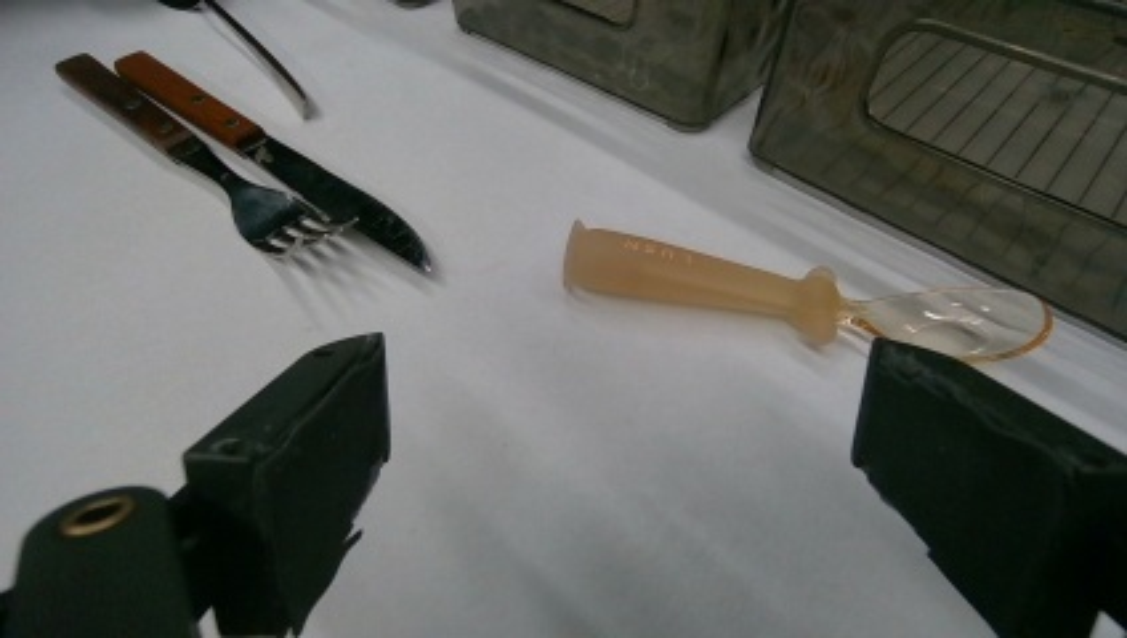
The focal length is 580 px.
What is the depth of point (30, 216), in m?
0.204
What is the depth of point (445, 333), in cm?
16.8
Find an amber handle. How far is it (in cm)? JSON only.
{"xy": [142, 70], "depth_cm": 24.9}
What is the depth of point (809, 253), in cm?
18.7
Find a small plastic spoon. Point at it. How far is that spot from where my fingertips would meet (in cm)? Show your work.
Where the fingertips would meet: pixel (609, 352), depth ≈ 11.2 cm
Small plastic spoon: pixel (979, 325), depth ≈ 16.6 cm
Ahead = object depth - fingertip depth = 16.6 - 11.2 = 5.4 cm
Right of the fingertips ≈ 11.2 cm
Down from the fingertips ≈ -0.5 cm
Total distance = √(ahead² + right² + down²) = √(5.4² + 11.2² + (-0.5)²) = 12.4 cm
